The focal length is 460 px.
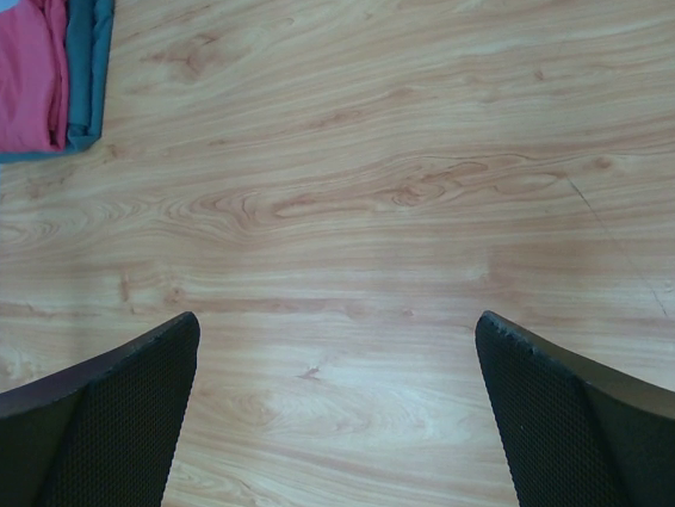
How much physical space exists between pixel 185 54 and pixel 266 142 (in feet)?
0.580

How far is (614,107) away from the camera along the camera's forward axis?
0.322 m

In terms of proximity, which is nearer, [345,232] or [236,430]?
[345,232]

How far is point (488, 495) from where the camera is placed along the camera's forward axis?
13.41 inches

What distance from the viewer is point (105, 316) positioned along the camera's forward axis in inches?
22.85

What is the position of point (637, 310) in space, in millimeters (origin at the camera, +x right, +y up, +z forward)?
(202, -39, 305)

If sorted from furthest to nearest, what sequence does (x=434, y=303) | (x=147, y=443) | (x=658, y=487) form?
(x=434, y=303) → (x=147, y=443) → (x=658, y=487)

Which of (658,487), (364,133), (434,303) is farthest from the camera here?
(364,133)

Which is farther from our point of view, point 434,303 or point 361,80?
point 361,80

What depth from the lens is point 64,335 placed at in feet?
2.028

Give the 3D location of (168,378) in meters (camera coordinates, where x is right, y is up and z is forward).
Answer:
(-0.045, -0.033, 0.122)

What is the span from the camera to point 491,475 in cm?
34.0

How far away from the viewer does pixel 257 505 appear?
0.443m

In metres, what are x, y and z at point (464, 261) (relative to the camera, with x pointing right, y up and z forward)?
(0.101, -0.007, 0.365)

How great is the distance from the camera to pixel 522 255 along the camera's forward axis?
13.55 inches

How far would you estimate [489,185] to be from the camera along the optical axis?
361 mm

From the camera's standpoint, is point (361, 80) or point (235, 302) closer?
point (361, 80)

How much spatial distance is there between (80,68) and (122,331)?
0.342 meters

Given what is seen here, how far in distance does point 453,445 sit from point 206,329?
0.908ft

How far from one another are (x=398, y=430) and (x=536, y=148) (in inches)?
9.78

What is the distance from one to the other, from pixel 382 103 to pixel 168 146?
0.900ft

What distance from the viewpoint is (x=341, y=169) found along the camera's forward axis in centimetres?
42.8

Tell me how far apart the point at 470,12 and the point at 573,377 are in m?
0.371
